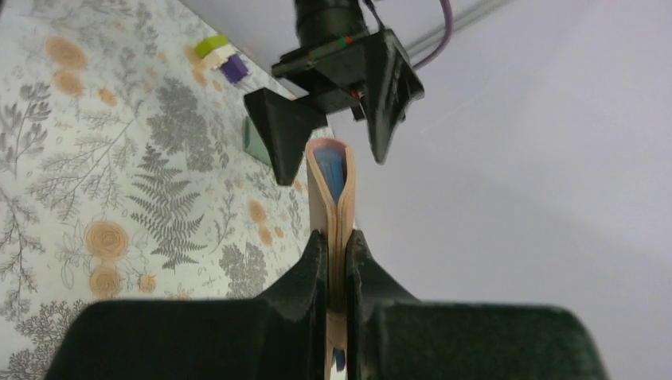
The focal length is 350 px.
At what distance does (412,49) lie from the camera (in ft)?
2.99

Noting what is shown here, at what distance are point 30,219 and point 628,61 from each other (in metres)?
0.94

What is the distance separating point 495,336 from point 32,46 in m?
0.48

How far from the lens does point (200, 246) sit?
1.390ft

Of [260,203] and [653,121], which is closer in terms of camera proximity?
[260,203]

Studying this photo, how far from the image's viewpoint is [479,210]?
728mm

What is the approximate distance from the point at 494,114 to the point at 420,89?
56.8 centimetres

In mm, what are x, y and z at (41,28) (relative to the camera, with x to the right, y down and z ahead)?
(-310, -171, 365)

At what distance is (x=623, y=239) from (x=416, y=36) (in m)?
0.65

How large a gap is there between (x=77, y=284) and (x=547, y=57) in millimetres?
891

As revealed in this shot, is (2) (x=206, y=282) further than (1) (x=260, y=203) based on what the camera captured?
No

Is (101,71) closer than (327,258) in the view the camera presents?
No

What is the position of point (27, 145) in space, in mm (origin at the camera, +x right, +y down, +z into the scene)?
(-275, -40, 307)

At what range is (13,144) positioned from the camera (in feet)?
0.98

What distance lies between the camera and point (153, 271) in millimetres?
358

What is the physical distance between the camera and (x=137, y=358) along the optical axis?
0.03m

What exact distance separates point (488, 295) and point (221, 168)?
0.55 metres

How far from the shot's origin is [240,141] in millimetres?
587

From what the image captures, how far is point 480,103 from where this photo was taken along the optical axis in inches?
31.10

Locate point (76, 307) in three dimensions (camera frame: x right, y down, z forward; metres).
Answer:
(-0.219, 0.099, 0.287)

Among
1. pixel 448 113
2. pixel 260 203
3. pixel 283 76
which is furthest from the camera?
pixel 448 113

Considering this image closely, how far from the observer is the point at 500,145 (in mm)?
742

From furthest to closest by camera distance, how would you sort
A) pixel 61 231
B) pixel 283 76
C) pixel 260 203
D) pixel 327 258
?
pixel 260 203 > pixel 61 231 > pixel 283 76 > pixel 327 258
